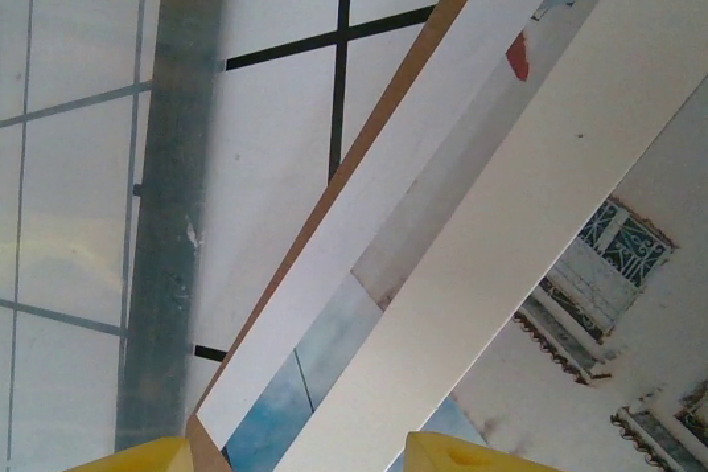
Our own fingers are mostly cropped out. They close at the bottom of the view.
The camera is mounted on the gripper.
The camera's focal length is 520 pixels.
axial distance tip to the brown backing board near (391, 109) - 0.08 meters
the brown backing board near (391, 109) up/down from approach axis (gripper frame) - Up: 0.05 meters
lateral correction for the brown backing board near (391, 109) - Right
